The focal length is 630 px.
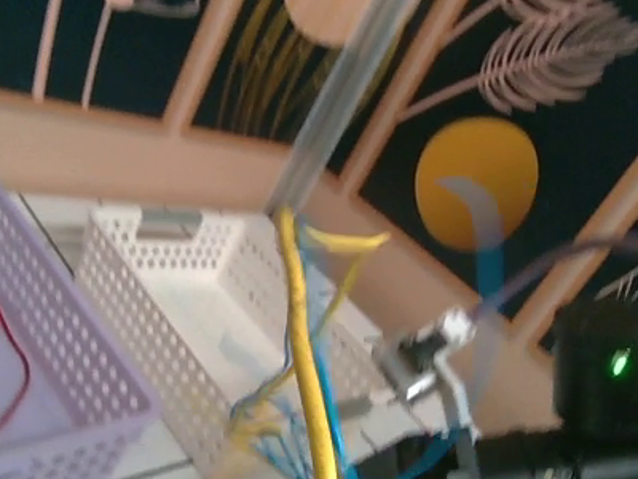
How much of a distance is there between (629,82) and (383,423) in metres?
0.480

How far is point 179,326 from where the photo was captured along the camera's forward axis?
64.6 centimetres

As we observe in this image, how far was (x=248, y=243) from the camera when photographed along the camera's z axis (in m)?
0.745

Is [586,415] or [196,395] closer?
[586,415]

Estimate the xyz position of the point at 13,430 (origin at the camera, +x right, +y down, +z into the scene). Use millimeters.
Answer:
(-220, 137, 441)

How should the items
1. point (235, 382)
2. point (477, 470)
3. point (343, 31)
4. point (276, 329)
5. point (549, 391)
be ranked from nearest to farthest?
point (477, 470) → point (235, 382) → point (276, 329) → point (549, 391) → point (343, 31)

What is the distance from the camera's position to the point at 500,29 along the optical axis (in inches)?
33.02

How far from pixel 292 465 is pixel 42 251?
271mm

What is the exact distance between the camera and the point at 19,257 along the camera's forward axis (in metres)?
0.526

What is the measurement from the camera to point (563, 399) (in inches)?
13.02

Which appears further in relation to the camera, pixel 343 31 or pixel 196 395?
pixel 343 31

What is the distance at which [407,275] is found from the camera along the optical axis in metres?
0.916

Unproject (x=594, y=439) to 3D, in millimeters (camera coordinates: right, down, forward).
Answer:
(147, 107, 329)

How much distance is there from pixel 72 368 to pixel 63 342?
2.3cm

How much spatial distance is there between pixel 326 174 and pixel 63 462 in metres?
0.699

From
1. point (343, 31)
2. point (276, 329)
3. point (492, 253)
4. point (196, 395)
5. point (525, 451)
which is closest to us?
point (525, 451)

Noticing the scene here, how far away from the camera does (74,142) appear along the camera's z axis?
0.744 meters

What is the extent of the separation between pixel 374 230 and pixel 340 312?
15.7 centimetres

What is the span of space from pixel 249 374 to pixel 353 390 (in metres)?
0.108

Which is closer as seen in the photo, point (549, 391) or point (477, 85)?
point (549, 391)

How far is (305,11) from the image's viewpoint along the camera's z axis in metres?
0.861

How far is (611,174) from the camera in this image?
0.749 m

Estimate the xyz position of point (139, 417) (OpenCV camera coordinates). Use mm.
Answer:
(-117, 116, 401)
